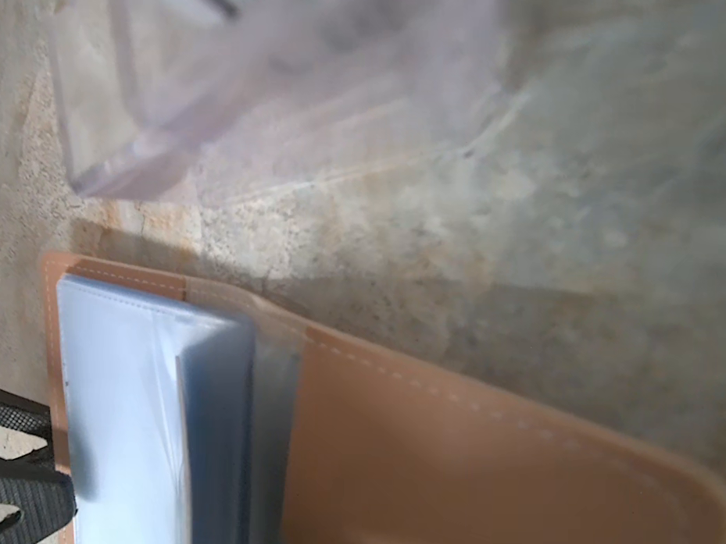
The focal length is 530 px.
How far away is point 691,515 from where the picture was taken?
0.08m

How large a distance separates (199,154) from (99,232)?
0.163ft

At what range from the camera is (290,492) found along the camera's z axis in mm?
112

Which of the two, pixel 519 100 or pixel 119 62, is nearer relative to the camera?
pixel 519 100

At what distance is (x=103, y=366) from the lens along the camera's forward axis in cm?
13.5

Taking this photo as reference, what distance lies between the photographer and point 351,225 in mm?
101

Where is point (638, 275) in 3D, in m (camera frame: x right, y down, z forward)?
(0.032, 0.001, 0.081)

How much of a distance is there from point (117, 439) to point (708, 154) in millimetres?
133

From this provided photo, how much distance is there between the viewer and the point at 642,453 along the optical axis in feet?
0.27

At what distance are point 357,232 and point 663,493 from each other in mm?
55

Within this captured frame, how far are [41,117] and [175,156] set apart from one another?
0.07m

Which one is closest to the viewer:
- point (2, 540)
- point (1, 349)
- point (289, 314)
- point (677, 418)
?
point (677, 418)

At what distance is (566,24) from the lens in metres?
0.08

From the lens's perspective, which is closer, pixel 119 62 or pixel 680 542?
pixel 680 542

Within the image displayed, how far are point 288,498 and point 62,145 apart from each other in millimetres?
121

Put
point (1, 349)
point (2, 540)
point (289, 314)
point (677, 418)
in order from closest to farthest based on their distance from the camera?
1. point (677, 418)
2. point (289, 314)
3. point (2, 540)
4. point (1, 349)

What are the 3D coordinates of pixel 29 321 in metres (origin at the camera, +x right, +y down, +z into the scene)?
(-0.129, 0.017, 0.178)

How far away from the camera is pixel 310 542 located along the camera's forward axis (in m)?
0.11

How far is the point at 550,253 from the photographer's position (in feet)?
0.28

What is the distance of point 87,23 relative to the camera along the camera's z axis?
0.14m

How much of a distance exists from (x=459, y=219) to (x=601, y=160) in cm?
1.8

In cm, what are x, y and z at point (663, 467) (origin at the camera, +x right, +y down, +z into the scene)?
(3.7, 2.4, 8.1)

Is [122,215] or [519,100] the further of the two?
[122,215]
